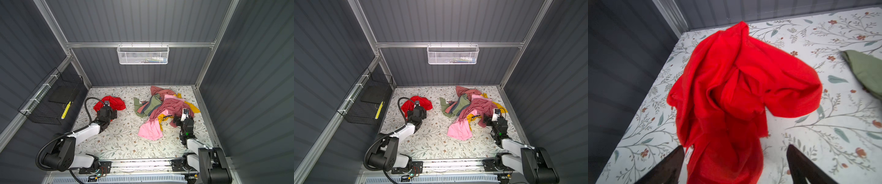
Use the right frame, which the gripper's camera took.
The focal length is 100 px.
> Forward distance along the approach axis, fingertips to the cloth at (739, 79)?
0.103 m
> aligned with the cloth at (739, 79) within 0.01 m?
no
